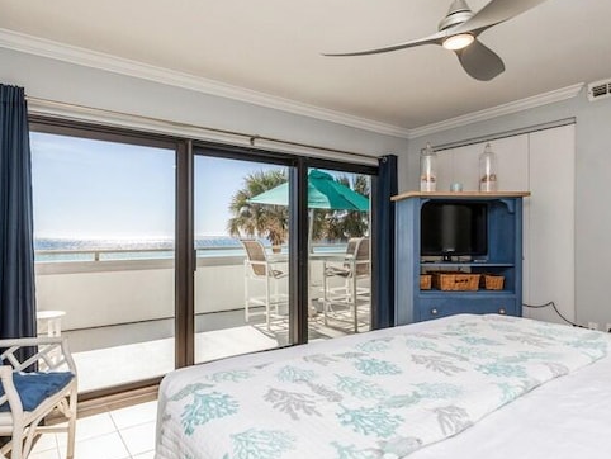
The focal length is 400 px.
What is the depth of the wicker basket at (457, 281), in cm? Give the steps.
Endpoints: (434, 280), (480, 281)
Actual size ≈ 40.2 cm
Size in pixels = √((480 − 434)² + (281 − 280)²) = 46 px
Distance = focal length × actual size / size in pixels = 400 × 40.2 / 46 = 349.6 cm
